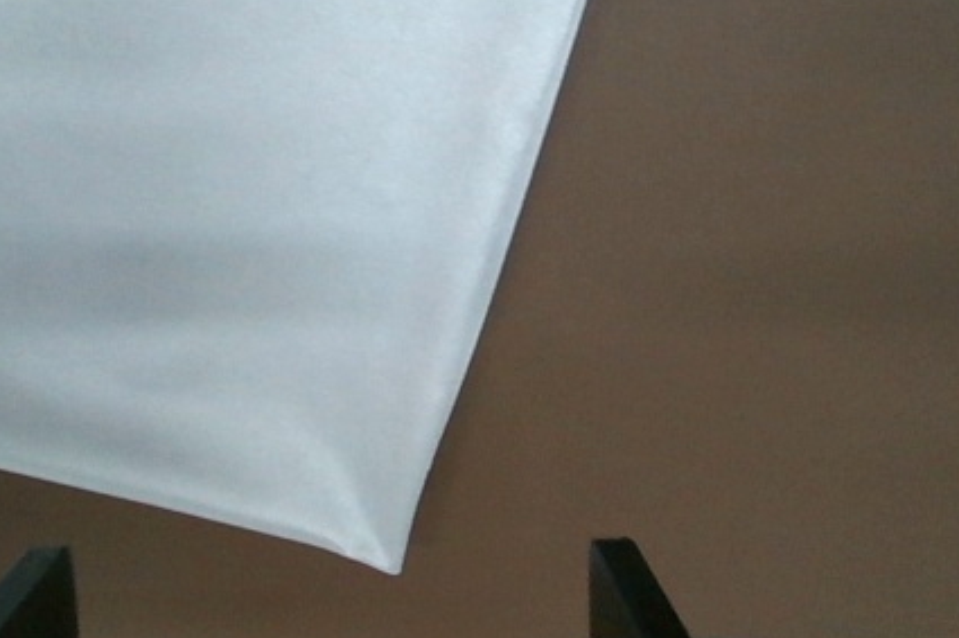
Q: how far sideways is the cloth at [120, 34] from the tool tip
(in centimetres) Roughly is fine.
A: 9 cm left
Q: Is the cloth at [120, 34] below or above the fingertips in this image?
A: Above
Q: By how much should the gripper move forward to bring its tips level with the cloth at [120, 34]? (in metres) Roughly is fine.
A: Roughly 0.17 m
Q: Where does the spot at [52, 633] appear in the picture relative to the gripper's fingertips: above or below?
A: Below
